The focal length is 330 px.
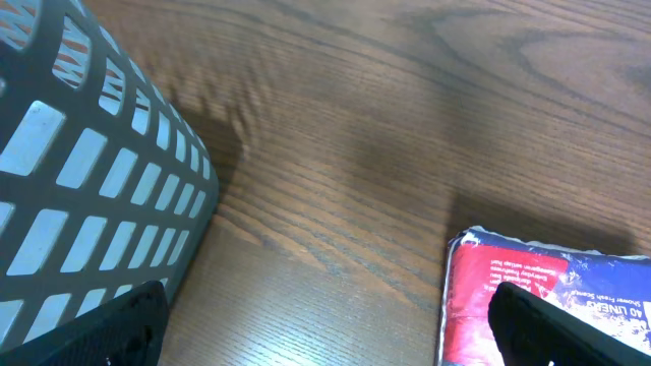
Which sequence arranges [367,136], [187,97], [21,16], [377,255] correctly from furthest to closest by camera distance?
[187,97] → [367,136] → [377,255] → [21,16]

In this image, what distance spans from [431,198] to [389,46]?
0.15m

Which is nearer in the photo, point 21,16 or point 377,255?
point 21,16

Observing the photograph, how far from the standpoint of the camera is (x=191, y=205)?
9.34 inches

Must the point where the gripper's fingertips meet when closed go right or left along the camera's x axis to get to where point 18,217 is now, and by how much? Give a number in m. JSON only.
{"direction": "left", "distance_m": 0.108}

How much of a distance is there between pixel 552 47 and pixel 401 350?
30.1 cm

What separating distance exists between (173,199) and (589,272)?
264 mm

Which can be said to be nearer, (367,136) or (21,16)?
(21,16)

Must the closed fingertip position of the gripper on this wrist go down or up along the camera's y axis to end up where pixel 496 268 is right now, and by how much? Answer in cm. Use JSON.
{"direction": "down", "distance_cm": 2.1}

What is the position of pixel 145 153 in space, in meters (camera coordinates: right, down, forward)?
(-0.094, -0.016, 0.169)

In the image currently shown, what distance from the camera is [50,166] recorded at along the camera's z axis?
0.12m

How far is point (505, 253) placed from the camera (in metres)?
0.21

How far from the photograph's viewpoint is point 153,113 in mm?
173

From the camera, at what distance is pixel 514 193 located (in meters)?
0.28

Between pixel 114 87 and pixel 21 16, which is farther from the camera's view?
pixel 114 87

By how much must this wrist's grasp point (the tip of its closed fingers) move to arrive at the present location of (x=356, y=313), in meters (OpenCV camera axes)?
(0.024, 0.071, 0.170)

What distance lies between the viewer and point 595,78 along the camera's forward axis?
29.1 cm

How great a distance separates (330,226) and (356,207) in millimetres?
28

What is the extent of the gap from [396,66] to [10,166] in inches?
11.36

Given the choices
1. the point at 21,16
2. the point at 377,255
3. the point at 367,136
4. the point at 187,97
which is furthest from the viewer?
the point at 187,97

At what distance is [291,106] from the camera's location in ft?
1.04

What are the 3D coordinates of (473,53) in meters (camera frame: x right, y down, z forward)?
(0.138, -0.123, 0.310)

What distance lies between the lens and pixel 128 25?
362 mm

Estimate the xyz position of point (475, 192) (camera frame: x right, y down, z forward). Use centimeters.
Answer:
(12.5, 0.7, 27.8)

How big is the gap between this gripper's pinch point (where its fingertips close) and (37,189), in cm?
11.1

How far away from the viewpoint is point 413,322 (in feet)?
0.85

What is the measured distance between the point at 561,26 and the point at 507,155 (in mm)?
141
